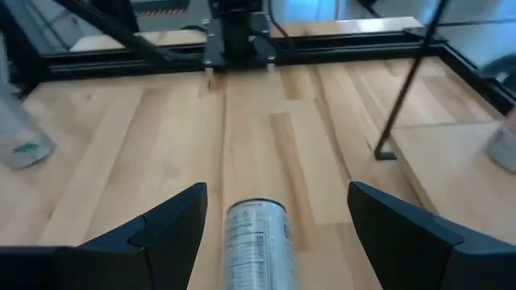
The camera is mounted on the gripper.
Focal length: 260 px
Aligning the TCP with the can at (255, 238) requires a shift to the left.
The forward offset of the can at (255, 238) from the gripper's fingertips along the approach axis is 6.1 cm.
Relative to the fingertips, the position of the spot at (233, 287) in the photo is lower.
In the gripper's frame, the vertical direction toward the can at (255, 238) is down.
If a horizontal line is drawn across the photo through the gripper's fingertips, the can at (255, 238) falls below it.
